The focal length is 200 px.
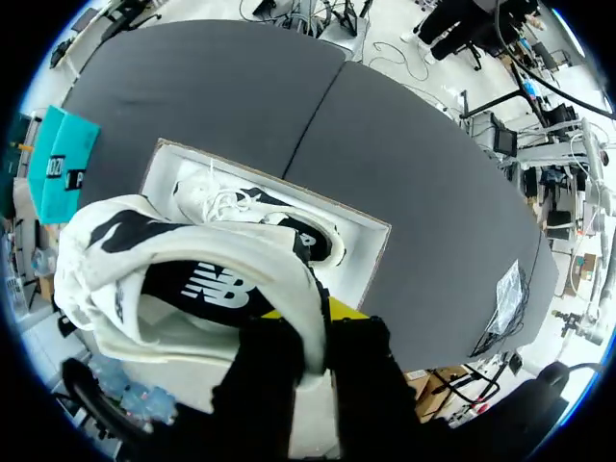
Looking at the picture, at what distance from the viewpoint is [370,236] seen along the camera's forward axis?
1.040 feet

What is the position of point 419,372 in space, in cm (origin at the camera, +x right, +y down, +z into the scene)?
(78.1, 107.2, 104.2)

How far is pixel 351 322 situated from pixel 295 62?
0.480m

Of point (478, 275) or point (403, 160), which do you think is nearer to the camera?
point (403, 160)

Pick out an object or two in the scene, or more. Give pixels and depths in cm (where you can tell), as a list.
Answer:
- white shoebox (361, 254): 31.7 cm
- pale shoe (184, 290)

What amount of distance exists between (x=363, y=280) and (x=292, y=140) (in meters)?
0.272

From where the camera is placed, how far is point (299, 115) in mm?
347

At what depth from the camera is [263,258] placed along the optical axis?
3.58 inches

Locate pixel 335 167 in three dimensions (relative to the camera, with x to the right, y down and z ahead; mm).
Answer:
(42, -108, 364)

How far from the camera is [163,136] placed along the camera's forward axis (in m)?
0.310

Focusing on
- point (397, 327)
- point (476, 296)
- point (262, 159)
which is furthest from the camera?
point (476, 296)

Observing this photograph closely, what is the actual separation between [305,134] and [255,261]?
324 mm

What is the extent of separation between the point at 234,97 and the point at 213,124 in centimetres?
7.1

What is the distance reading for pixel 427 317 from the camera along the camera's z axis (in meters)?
0.423

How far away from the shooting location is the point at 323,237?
0.320 metres

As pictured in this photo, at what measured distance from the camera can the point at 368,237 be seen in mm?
322

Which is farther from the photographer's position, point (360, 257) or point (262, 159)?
point (262, 159)

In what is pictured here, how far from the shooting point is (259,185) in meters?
0.295
